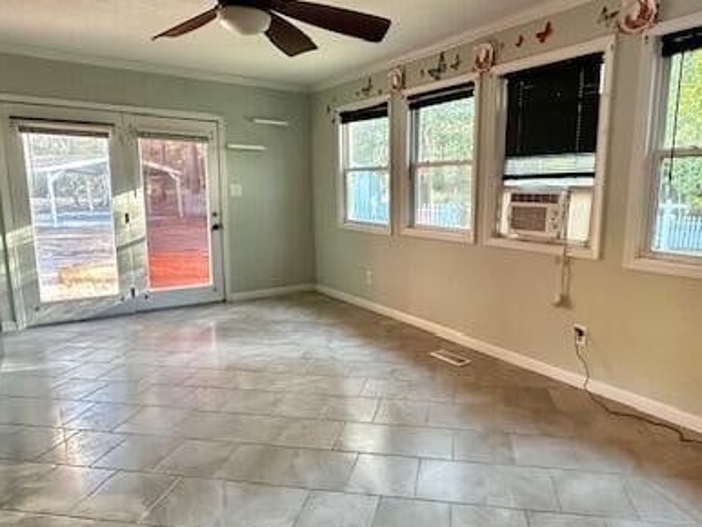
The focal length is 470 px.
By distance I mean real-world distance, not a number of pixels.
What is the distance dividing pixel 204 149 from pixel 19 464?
356cm

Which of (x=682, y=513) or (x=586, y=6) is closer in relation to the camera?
(x=682, y=513)

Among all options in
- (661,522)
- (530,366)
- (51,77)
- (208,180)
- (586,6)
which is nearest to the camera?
(661,522)

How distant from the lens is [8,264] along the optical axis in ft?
14.9

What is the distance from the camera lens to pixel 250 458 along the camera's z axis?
2353 millimetres

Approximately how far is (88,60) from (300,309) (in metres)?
3.05

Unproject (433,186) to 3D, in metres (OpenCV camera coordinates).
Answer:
(0.77, -0.69, 4.18)

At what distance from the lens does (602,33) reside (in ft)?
8.74

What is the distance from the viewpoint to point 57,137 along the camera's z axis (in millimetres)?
4616

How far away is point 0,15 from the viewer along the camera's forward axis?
3588 millimetres

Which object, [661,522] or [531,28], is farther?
[531,28]

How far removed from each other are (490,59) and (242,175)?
10.2ft

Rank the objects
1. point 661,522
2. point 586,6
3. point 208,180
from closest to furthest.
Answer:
point 661,522
point 586,6
point 208,180

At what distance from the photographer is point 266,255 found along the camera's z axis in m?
5.79

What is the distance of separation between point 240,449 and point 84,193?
134 inches

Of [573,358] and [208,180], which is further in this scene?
[208,180]

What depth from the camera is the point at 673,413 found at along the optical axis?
249cm

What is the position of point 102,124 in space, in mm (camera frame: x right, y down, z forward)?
(-2290, -1311, 4747)

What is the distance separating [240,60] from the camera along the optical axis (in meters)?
4.63

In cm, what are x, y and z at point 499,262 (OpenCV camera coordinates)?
(115, -1, 351)

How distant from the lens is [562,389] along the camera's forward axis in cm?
298

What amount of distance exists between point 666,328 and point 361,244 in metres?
3.19

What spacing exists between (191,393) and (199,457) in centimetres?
79
